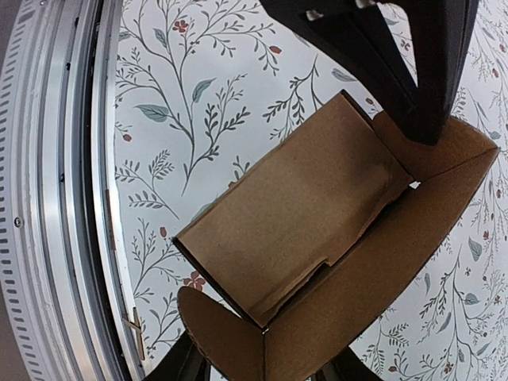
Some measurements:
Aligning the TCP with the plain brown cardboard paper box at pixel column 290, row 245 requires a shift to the right.
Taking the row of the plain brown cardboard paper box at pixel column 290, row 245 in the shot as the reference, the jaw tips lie below it.
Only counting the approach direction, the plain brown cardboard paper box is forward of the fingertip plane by 3 cm.
